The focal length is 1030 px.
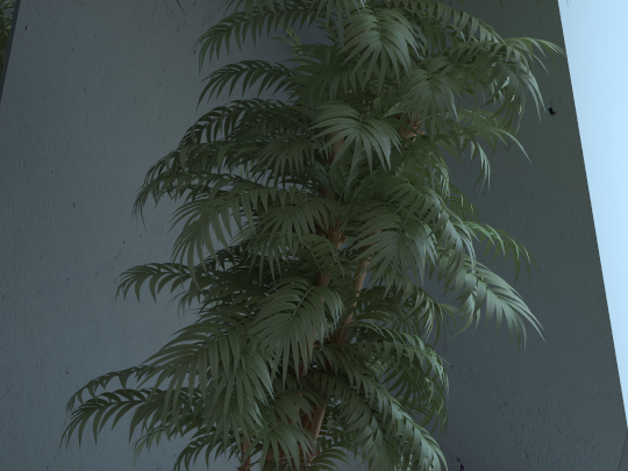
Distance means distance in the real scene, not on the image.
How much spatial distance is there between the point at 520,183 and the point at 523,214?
0.34 feet

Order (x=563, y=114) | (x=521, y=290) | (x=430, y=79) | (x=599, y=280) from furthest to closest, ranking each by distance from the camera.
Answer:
1. (x=521, y=290)
2. (x=599, y=280)
3. (x=563, y=114)
4. (x=430, y=79)

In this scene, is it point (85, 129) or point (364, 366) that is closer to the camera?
point (364, 366)

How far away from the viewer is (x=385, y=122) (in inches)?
86.8

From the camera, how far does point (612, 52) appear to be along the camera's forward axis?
2.75 metres

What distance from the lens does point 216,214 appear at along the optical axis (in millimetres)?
1916

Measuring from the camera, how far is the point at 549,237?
2988 mm

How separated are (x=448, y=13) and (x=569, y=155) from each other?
810mm

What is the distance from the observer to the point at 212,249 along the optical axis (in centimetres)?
188

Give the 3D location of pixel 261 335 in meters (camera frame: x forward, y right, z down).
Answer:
(2.01, -0.10, 0.20)

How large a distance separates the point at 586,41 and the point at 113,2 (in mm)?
1340

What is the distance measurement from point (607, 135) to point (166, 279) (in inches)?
52.7

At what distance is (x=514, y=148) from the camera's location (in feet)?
9.58

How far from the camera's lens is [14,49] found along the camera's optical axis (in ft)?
9.37

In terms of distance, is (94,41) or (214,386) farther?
(94,41)

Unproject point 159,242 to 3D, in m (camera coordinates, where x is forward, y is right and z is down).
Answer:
(3.27, -0.49, 0.02)

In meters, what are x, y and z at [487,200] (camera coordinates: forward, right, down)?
(3.11, 0.52, -0.10)

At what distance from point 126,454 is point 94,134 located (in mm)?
1051

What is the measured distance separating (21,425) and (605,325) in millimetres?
1745

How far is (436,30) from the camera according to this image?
238 cm

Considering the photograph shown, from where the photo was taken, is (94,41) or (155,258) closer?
(94,41)

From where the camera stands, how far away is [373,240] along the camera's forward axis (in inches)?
75.4

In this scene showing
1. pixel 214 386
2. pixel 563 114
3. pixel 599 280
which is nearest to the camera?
pixel 214 386
